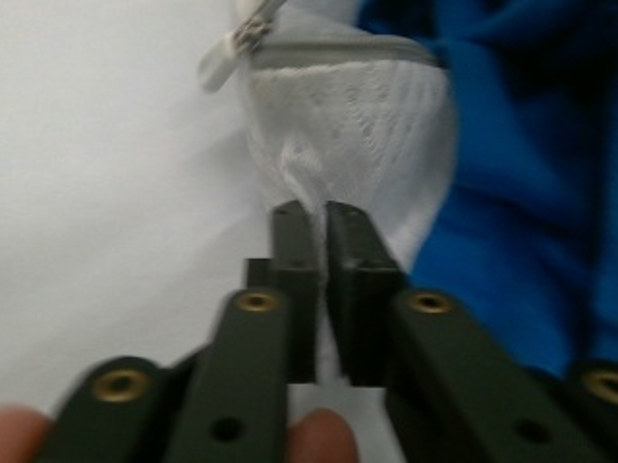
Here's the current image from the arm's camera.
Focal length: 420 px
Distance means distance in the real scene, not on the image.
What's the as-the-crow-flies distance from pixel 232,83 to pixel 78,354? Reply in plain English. I get 9.5 cm.
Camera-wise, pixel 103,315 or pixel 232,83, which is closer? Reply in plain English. pixel 103,315
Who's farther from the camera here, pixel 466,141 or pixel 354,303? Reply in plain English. I'd go with pixel 466,141.
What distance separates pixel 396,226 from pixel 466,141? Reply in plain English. About 3.2 cm.
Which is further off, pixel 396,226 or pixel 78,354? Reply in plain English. Probably pixel 396,226.
